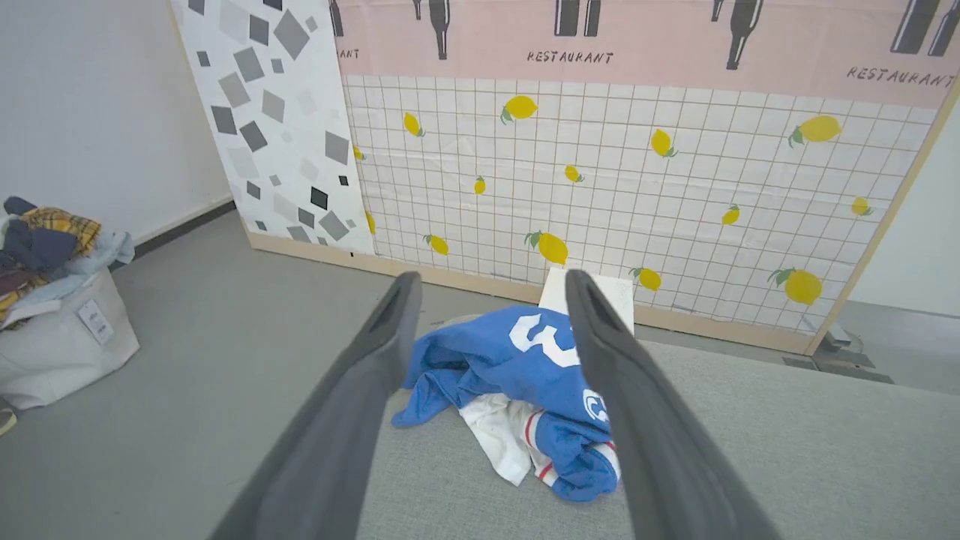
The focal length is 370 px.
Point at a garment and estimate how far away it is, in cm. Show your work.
Location: (505, 353)
Edges: (497, 471), (549, 310)
Span in the image = sqrt((549 - 497)^2 + (471 - 310)^2) = 169 px
Actual span ≈ 16.0 cm
Distance = focal length * actual span / span in the image = 370 * 16.0 / 169 = 35.0 cm
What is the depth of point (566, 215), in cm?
90.4
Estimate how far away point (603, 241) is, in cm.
91.0
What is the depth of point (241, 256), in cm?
136.7
